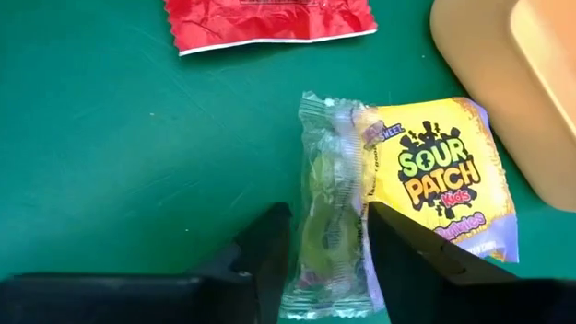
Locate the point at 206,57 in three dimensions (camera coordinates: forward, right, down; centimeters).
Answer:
(10.3, -2.8, -3.6)

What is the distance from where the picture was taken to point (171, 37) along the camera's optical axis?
99mm

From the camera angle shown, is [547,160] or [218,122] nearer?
[218,122]

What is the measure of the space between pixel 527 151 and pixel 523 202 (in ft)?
0.094

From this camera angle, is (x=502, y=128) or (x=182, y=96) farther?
(x=502, y=128)

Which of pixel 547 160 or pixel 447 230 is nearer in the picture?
pixel 447 230

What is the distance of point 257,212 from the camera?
102mm

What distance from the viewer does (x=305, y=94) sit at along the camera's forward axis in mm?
114

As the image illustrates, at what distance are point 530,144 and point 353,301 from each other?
4.54 inches

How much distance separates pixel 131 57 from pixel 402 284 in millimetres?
103

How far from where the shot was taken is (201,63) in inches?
4.00

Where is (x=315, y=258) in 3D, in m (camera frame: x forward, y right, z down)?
(0.099, 0.009, 0.032)

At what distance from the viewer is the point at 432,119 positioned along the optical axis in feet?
0.395

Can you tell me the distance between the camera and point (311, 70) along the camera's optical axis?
0.383 feet

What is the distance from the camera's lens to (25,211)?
0.261ft

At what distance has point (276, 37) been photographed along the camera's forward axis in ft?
0.354

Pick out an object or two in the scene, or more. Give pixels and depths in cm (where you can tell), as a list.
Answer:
- pale green clear-wrapped candy (326, 198)
- yellow Sour Patch packet (445, 179): 11.6 cm
- red-wrapped candy (268, 17): 10.8 cm

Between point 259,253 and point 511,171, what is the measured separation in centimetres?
15.1
